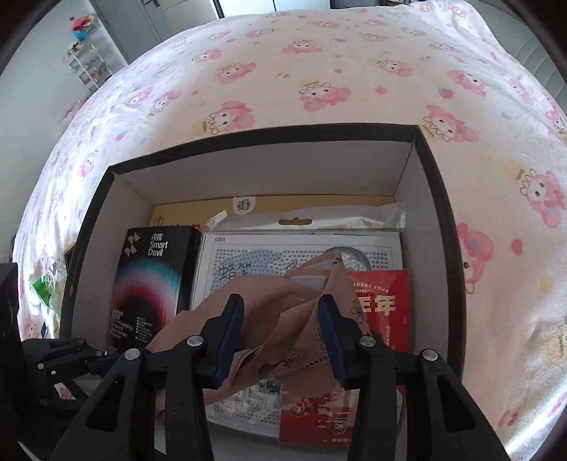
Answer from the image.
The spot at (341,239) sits 6.7 inches from the camera.
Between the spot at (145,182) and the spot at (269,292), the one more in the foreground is the spot at (269,292).
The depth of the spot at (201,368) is 2.6 inches.
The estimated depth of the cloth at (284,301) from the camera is 5.4 inches.
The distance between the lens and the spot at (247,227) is 7.7 inches.
